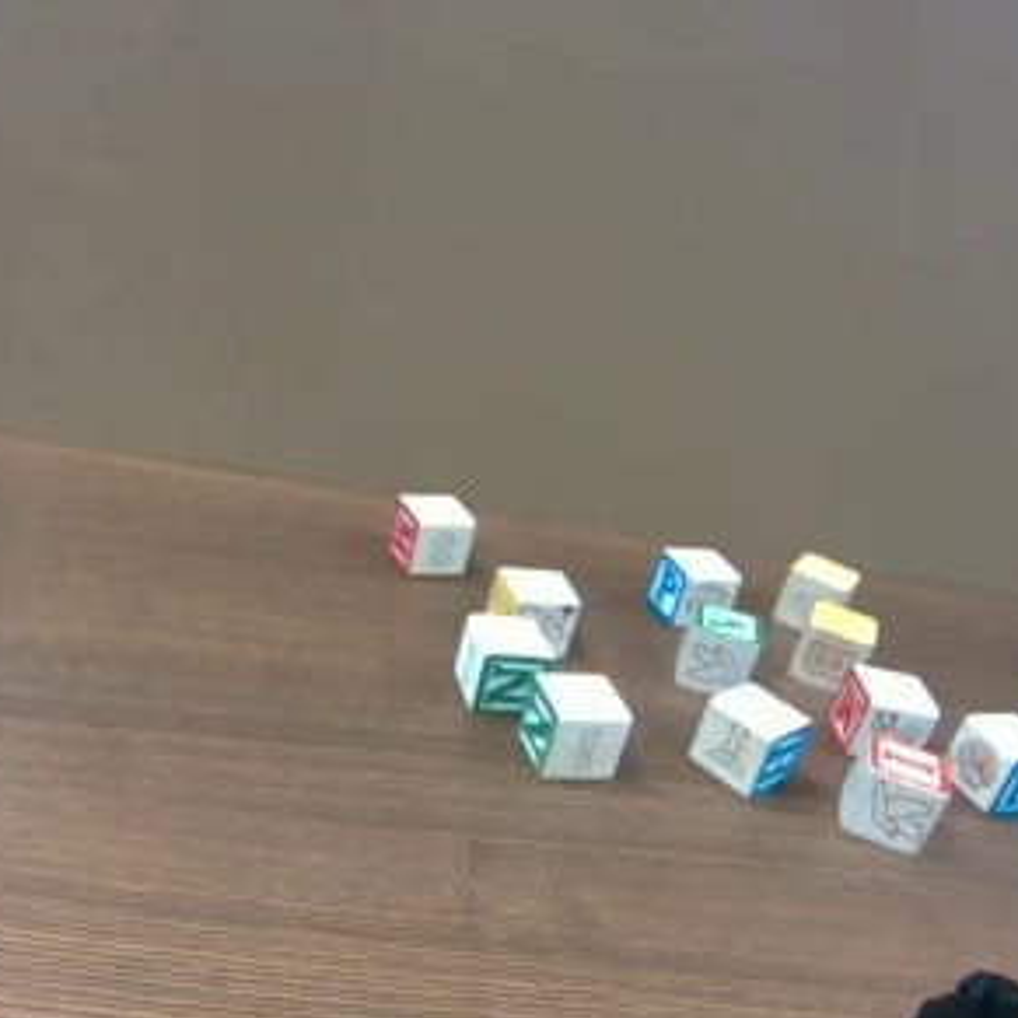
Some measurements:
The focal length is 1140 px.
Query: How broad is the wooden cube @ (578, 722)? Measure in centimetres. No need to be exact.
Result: 4 centimetres
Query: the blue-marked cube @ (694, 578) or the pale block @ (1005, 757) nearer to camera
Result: the pale block
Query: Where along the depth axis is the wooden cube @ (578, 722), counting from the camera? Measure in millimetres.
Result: 417 millimetres
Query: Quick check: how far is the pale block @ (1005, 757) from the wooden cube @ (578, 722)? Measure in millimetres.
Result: 184 millimetres
